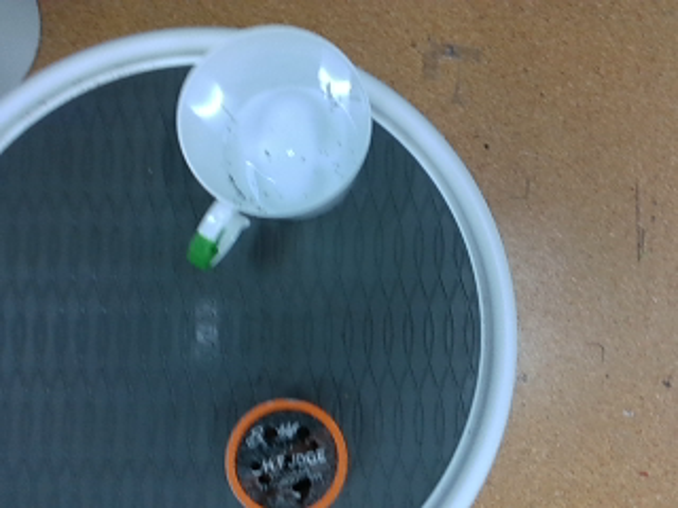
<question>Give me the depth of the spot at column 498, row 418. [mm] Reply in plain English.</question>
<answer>The z-distance from the camera to the spot at column 498, row 418 is 306 mm.</answer>
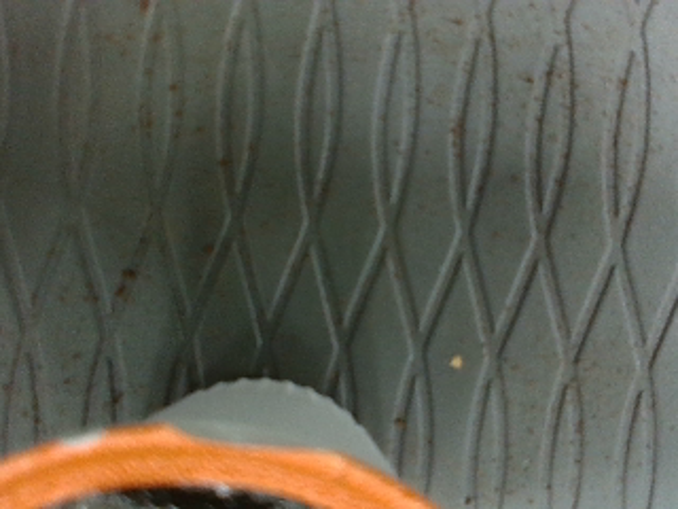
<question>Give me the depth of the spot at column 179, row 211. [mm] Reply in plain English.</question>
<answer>The z-distance from the camera to the spot at column 179, row 211 is 82 mm.</answer>
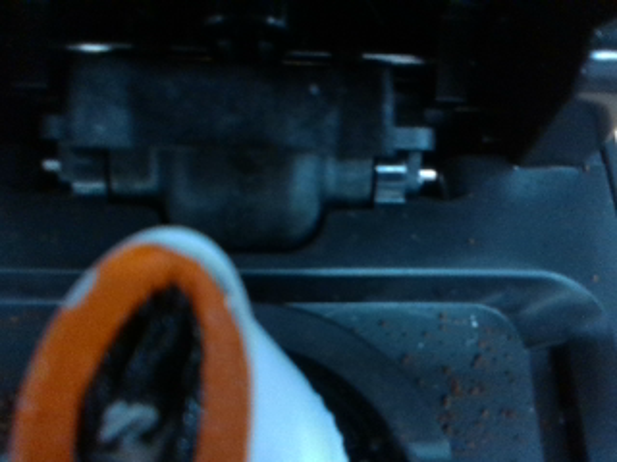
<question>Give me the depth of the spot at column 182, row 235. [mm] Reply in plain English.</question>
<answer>The z-distance from the camera to the spot at column 182, row 235 is 82 mm.</answer>
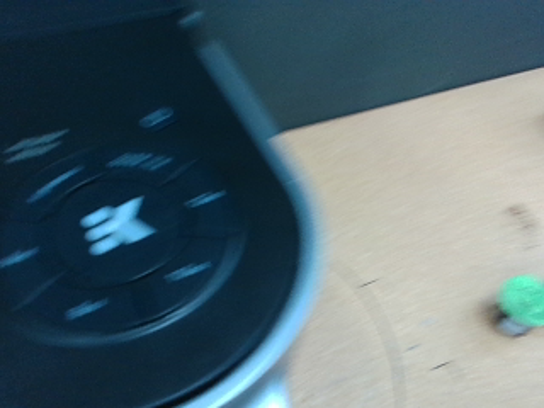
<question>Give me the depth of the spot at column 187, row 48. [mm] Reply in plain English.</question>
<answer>The z-distance from the camera to the spot at column 187, row 48 is 211 mm.</answer>
